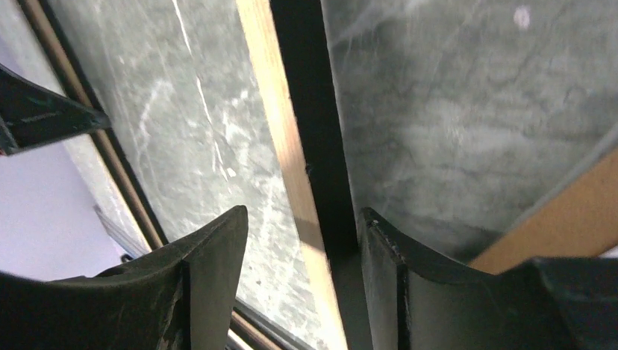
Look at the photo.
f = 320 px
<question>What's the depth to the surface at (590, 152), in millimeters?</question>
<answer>I'd estimate 83mm.</answer>
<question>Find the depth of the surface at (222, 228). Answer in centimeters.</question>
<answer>It's roughly 11.3cm from the lens.</answer>
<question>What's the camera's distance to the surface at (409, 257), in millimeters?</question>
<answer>84mm or so.</answer>
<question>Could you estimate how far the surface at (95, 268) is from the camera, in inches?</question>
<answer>27.6in, roughly.</answer>
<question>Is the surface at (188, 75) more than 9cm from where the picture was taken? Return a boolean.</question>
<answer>true</answer>
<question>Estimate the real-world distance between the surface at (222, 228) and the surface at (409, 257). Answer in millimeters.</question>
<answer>I get 63mm.</answer>
